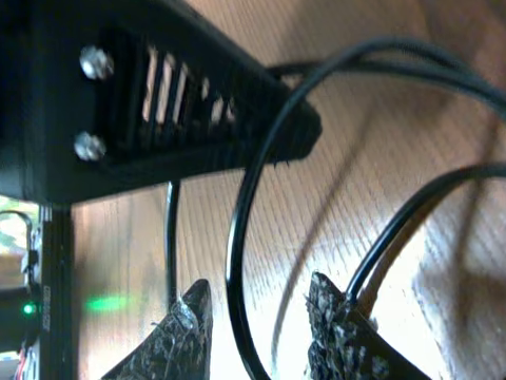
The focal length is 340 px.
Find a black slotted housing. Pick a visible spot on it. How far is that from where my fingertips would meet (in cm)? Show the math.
Where the fingertips would meet: at (251, 314), depth: about 9.5 cm
Black slotted housing: at (183, 109), depth: about 9.1 cm
Ahead = object depth - fingertip depth = 9.1 - 9.5 = -0.4 cm
Right of the fingertips: about -1.8 cm
Down from the fingertips: about -5.6 cm
Total distance = sqrt(ahead^2 + right^2 + down^2) = sqrt((-0.4)^2 + (-1.8)^2 + (-5.6)^2) = 5.9 cm
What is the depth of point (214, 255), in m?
0.194
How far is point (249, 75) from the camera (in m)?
0.091
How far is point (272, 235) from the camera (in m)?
0.163
